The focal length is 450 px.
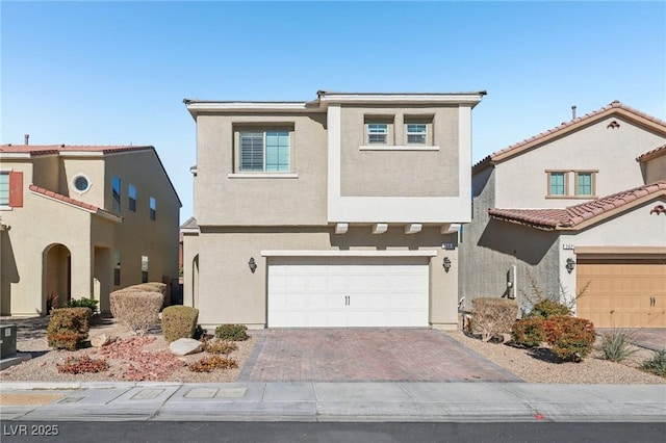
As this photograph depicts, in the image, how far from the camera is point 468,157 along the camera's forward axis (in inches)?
562

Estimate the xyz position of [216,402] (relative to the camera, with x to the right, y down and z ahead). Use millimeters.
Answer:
(-2007, 3141, 7863)

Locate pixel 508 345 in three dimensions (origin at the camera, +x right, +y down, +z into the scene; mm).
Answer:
(4902, 3477, 12711)

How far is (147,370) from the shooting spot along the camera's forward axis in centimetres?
971

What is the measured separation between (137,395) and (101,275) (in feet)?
42.6

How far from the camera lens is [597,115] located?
18.2m

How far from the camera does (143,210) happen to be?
79.3ft

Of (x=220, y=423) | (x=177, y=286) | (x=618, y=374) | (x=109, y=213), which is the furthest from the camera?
(x=177, y=286)

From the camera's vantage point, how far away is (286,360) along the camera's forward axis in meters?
10.9

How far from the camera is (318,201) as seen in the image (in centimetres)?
1473

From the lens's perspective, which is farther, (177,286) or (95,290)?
(177,286)

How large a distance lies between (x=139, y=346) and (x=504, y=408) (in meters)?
8.84

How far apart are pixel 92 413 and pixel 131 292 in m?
5.97

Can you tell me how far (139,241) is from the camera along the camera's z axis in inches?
927

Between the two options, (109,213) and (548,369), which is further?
(109,213)

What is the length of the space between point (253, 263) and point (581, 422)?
9998mm

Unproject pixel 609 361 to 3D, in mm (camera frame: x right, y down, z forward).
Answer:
(6713, 3401, 11047)

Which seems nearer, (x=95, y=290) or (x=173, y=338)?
(x=173, y=338)

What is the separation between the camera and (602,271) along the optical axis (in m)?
15.0

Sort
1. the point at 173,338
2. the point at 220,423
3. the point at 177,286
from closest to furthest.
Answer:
the point at 220,423
the point at 173,338
the point at 177,286

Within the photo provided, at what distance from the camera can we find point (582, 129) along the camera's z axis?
18359 millimetres

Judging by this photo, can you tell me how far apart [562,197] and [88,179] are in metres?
19.8

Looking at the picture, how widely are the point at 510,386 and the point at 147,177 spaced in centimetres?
2147
